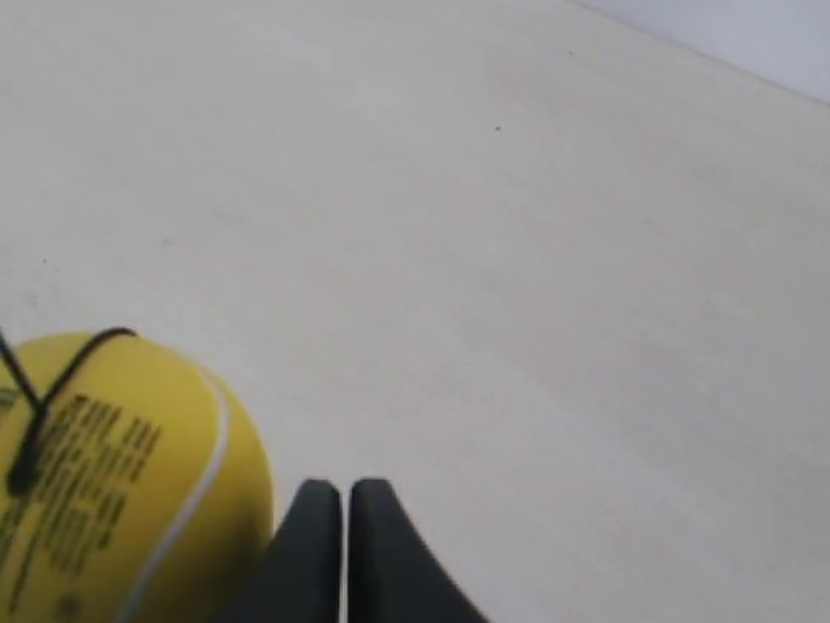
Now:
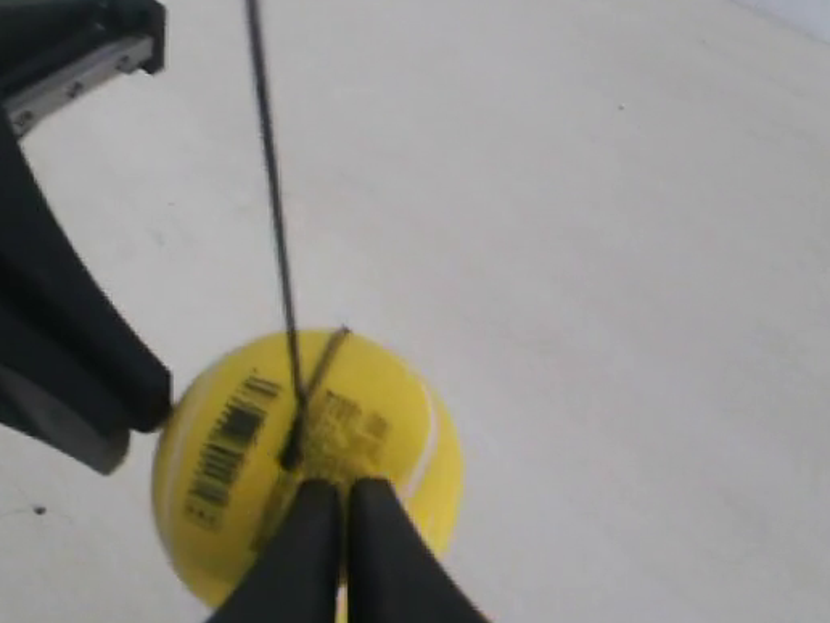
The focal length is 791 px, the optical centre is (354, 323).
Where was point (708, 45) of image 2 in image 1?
[584, 56]
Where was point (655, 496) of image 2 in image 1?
[554, 523]
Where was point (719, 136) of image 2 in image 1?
[599, 146]
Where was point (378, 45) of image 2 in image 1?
[259, 75]
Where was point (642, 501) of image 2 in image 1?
[541, 529]
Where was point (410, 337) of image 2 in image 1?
[302, 378]
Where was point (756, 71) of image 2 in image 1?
[631, 79]
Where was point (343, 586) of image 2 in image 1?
on the gripper
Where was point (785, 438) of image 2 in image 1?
[677, 449]
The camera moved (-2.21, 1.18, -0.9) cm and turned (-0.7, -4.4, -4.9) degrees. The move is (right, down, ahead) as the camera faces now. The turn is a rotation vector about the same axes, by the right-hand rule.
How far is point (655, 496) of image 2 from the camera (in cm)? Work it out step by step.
Same point in image 1: (554, 523)
Lens distortion: small
Without the rotation = (554, 523) rotated by (0.7, 4.4, 4.9) degrees = (601, 536)
Parallax in x = 601 - 655 = -54 px
Pixels from centre = 601 - 354 = 247 px
Depth = (focal length * move right - pixels from centre * move ahead) / parallax = (791 * (-2.21) - 247 * (-0.9)) / (-54) = (-1748.11 - (-222.3)) / (-54) = -1525.81 / (-54) = 28.3 cm
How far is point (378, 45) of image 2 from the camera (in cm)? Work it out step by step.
Same point in image 1: (259, 75)
Lens distortion: small
Without the rotation = (259, 75) rotated by (0.7, 4.4, 4.9) degrees = (342, 61)
Parallax in x = 342 - 378 = -36 px
Pixels from centre = 342 - 354 = -12 px
Depth = (focal length * move right - pixels from centre * move ahead) / parallax = (791 * (-2.21) - (-12) * (-0.9)) / (-36) = (-1748.11 - 10.8) / (-36) = -1758.91 / (-36) = 48.9 cm
